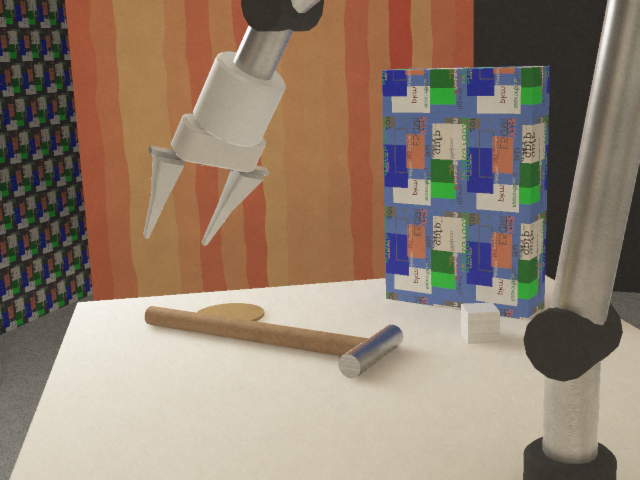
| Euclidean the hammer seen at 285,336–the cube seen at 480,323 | 0.228m |
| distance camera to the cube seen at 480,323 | 0.986m |
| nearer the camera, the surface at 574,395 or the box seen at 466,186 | The surface at 574,395 |
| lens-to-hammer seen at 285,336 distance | 0.984m |
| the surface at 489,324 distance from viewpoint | 0.987m |
